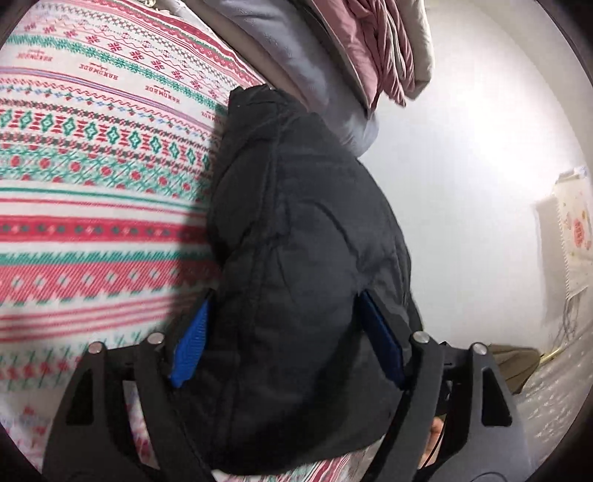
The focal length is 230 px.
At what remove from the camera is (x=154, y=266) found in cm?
13.5

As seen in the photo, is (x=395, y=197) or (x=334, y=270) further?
(x=395, y=197)

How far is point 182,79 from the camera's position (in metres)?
0.187

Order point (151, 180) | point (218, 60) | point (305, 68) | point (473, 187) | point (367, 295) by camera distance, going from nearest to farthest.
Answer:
point (367, 295) < point (151, 180) < point (218, 60) < point (305, 68) < point (473, 187)

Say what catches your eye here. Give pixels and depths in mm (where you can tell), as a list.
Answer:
- black jacket (296, 259): 99 mm
- patterned bedspread (92, 185)

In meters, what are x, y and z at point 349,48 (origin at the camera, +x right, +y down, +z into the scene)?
(0.121, -0.385, 0.332)

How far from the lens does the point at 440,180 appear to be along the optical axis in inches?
44.56

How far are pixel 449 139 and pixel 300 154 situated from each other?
1445 millimetres

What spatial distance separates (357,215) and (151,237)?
137mm

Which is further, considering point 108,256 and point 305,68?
point 305,68

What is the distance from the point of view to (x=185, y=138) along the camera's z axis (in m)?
0.186

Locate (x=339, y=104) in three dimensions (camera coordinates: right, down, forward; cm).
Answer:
(12.0, -32.8, 48.0)

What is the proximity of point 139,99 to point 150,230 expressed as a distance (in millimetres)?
121

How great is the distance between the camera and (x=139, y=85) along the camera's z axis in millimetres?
138

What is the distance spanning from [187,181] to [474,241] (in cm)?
155.5

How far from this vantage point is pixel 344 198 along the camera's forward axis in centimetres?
12.4

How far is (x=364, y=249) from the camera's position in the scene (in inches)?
4.77

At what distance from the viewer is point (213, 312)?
0.098 m
